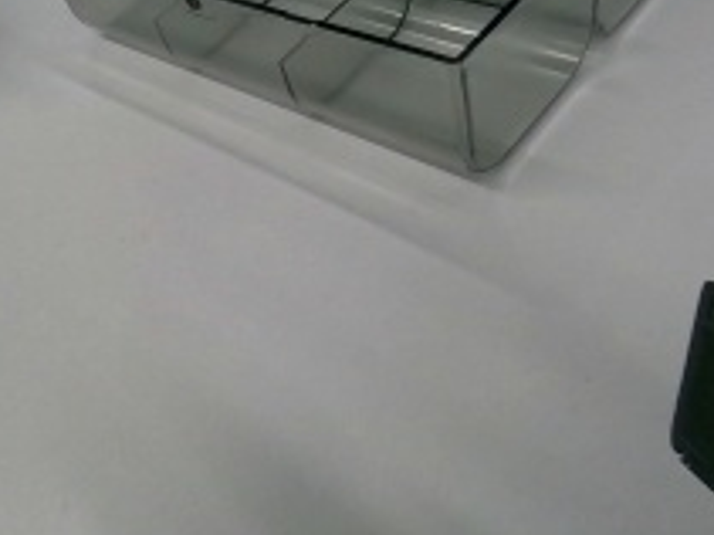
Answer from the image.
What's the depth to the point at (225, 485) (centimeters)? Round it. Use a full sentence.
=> In camera coordinates, the point at (225, 485) has a depth of 17cm.
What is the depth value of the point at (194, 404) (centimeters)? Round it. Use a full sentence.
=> The point at (194, 404) lies at roughly 18cm from the camera.
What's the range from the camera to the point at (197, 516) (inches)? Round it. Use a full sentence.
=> Looking through the camera, the point at (197, 516) is about 6in away.
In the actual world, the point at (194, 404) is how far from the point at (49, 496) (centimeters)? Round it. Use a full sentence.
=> From the point at (194, 404) to the point at (49, 496) it is 4cm.
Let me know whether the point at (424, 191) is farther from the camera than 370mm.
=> No
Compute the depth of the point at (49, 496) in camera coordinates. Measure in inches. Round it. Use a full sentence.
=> The distance from the camera to the point at (49, 496) is 7in.
